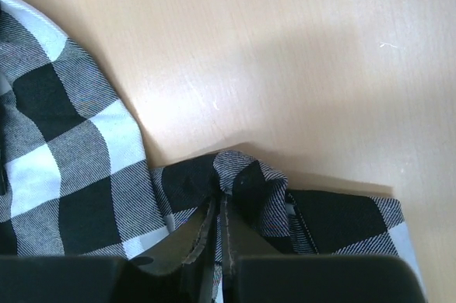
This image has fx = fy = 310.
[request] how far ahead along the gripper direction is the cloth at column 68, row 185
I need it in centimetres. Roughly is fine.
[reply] 2
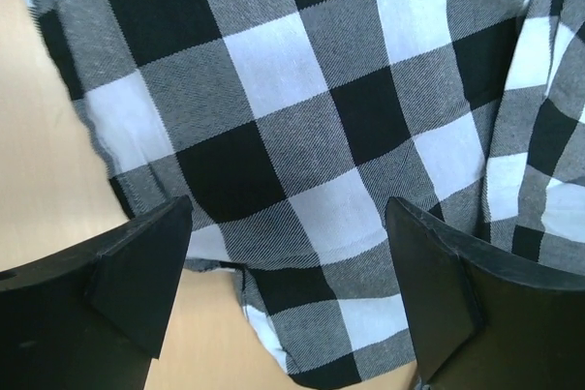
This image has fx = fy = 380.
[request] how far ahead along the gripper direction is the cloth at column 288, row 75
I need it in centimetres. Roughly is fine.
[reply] 7
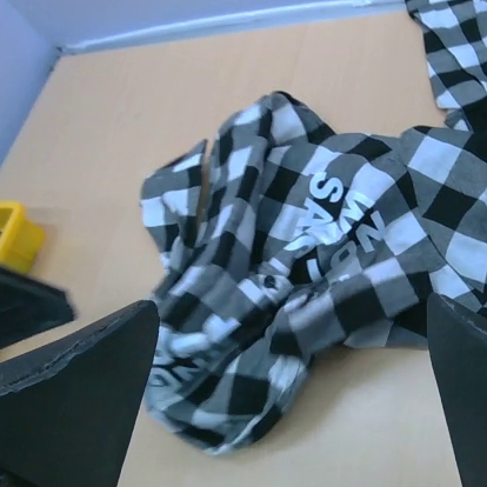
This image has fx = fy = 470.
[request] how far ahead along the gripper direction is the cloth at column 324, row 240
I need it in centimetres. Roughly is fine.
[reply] 22
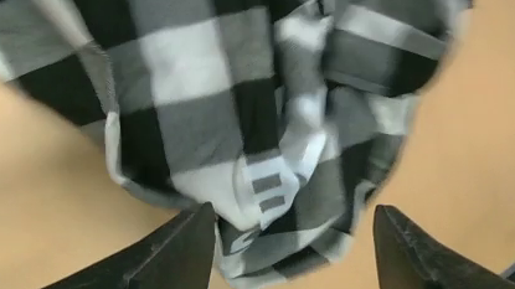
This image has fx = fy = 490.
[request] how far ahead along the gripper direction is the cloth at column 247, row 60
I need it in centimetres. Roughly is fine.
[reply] 10
